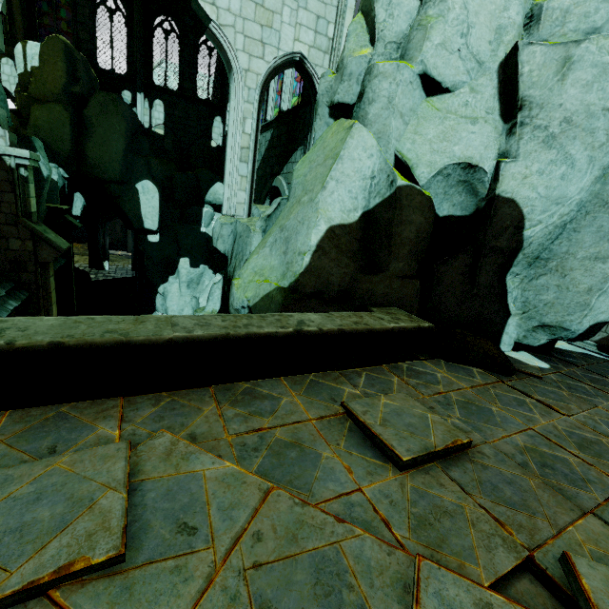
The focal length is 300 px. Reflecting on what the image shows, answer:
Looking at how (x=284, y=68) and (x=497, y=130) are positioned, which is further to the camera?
(x=284, y=68)

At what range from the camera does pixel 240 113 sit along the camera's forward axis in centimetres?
920

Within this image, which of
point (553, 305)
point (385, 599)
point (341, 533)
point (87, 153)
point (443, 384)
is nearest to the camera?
point (385, 599)

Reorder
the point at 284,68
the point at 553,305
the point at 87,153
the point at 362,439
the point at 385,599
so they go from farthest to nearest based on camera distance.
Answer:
the point at 87,153
the point at 284,68
the point at 553,305
the point at 362,439
the point at 385,599

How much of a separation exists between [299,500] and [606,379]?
6.98 meters

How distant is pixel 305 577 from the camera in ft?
6.23

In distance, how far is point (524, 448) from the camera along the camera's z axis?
11.6ft

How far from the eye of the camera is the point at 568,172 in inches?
208

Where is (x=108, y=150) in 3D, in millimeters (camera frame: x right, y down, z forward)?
(-11730, -9218, 18266)

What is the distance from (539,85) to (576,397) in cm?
519

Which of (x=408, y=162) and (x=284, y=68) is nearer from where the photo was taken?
(x=408, y=162)

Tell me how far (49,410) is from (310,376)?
292 cm

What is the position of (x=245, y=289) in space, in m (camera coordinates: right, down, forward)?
(-1.31, -0.32, 6.69)

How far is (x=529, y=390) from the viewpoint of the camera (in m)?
4.95

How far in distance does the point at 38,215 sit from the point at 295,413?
34.4 ft

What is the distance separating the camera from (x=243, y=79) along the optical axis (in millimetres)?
8906

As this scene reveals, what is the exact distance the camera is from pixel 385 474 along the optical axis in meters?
2.86

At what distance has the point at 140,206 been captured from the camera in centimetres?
1983

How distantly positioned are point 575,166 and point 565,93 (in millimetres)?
1176

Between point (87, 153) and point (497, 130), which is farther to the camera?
point (87, 153)

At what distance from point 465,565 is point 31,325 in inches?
169

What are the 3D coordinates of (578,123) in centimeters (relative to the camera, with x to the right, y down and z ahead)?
(452, -300, 504)

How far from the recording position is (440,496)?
270 centimetres
